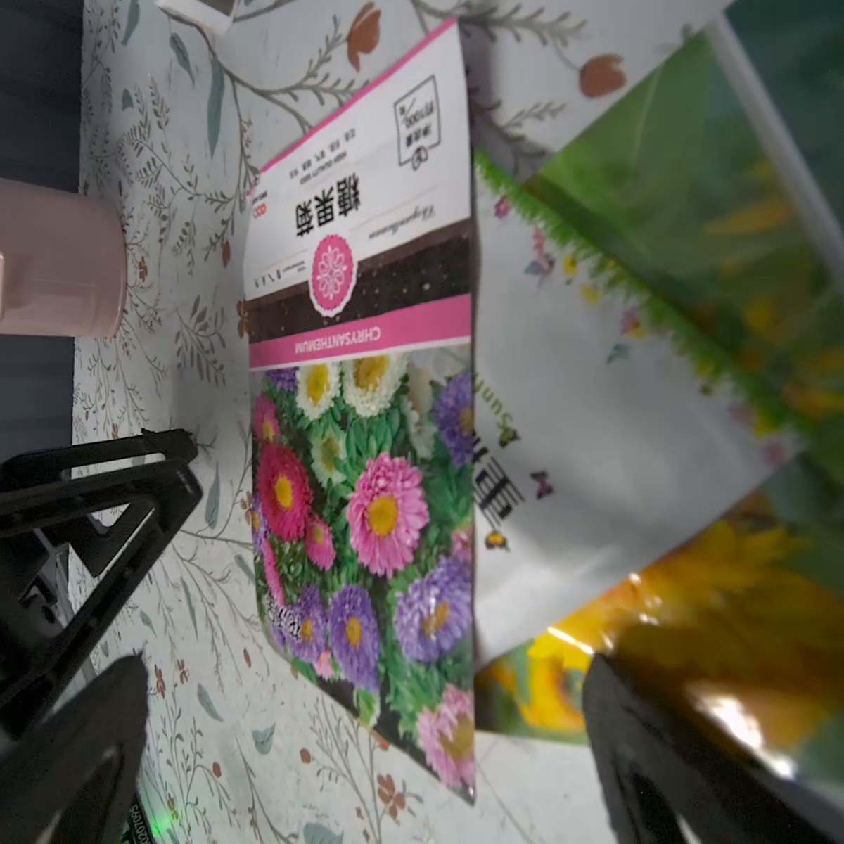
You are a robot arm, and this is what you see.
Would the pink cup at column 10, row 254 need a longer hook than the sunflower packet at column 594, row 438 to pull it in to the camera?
Yes.
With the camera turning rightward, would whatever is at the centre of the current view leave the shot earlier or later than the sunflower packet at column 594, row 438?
Earlier.
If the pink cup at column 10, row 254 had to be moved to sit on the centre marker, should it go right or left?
Right.
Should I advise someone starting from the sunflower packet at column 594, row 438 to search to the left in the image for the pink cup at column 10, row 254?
Yes.
